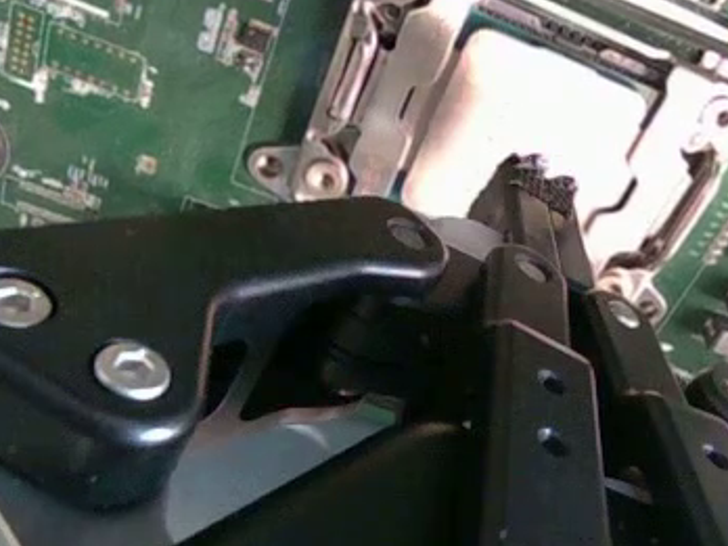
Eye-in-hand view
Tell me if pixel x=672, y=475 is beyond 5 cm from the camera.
Yes
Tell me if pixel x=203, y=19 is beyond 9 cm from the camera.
Yes
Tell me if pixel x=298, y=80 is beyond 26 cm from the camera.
No
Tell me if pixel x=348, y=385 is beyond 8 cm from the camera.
Yes
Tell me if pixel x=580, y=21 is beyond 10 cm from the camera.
Yes
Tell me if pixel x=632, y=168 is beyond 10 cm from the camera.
Yes
